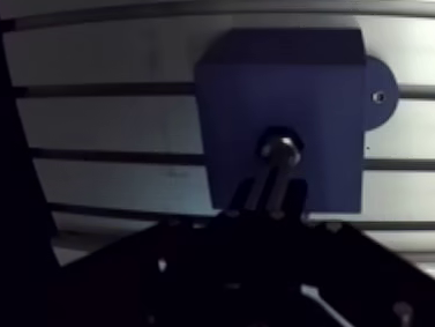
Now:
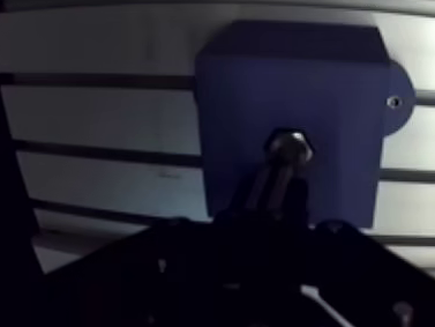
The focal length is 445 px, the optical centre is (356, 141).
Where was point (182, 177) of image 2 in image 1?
[188, 175]
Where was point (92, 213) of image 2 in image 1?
[107, 212]
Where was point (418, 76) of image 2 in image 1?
[401, 72]
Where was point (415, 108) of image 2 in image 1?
[400, 101]
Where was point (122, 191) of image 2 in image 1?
[134, 190]
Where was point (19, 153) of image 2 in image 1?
[35, 160]
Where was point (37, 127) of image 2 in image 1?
[51, 135]
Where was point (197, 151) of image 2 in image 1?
[201, 151]
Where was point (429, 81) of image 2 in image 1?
[412, 76]
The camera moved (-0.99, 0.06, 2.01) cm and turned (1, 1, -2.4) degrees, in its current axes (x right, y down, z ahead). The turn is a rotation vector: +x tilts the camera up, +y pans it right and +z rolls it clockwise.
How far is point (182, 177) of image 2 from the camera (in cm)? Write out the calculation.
Same point in image 1: (188, 175)
Lens distortion: too large to triangulate
Depth ≈ 26.1 cm
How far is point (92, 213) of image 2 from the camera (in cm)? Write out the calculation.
Same point in image 1: (107, 212)
Lens distortion: too large to triangulate
Depth ≈ 27.6 cm
